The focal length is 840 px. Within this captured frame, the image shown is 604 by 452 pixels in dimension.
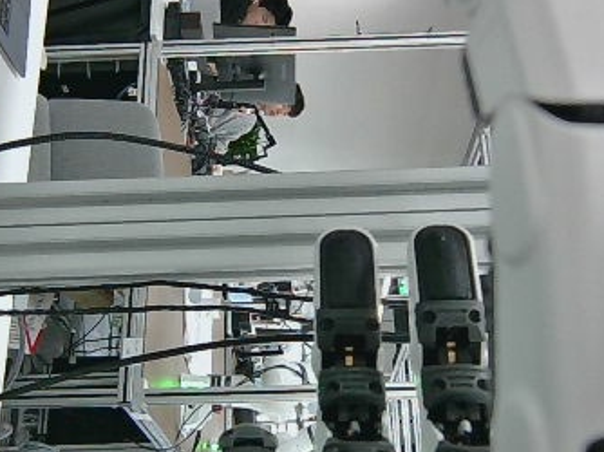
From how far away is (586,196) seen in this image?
0.327 ft

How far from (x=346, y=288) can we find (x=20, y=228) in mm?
315

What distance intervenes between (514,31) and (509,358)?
0.041m

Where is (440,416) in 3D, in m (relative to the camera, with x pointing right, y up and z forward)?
(0.036, -0.049, 0.216)

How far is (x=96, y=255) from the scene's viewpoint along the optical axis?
0.488m

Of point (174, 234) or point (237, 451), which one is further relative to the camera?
point (174, 234)

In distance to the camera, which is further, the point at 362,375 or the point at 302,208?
the point at 302,208

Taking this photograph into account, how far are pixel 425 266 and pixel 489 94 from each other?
139 mm

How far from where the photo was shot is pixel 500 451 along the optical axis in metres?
0.102

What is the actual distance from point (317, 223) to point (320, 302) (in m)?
0.254

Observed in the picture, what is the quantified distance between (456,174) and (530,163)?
39.7cm

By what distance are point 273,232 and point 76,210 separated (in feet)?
0.391

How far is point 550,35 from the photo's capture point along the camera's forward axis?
0.107 metres

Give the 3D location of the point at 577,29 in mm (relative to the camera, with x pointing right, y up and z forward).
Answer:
(34, 24, 107)

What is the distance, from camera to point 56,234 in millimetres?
490

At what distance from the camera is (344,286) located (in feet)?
0.769

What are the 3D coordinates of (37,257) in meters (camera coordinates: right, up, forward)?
(-0.156, -0.019, 0.487)

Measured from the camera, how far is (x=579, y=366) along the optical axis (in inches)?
3.75

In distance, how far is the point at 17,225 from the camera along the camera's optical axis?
1.618ft

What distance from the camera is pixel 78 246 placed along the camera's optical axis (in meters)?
0.491
